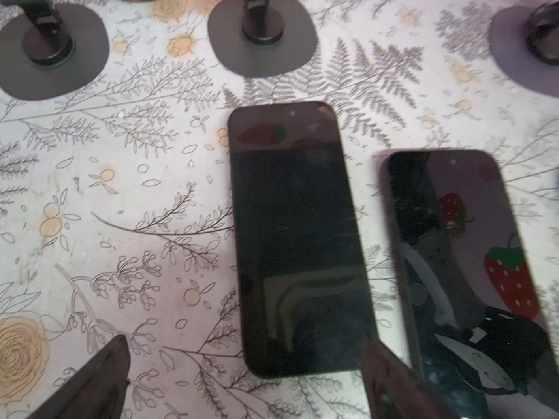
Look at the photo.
How wide should I open the fingers to get around the phone at (x=309, y=321)?
(A) 1.3 inches (B) 5.8 inches (C) 12.4 inches (D) 2.8 inches
-> D
What is the depth value of the phone at (x=309, y=321)?
(A) 11.3 inches (B) 23.6 inches (C) 2.6 inches (D) 5.5 inches
-> D
